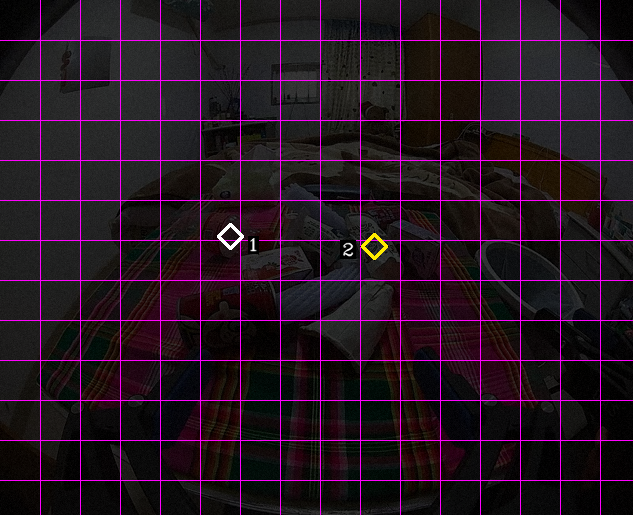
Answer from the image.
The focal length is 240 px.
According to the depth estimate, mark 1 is 30 centimetres from the camera.
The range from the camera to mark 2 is 26 centimetres.
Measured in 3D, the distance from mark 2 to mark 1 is 18 centimetres.
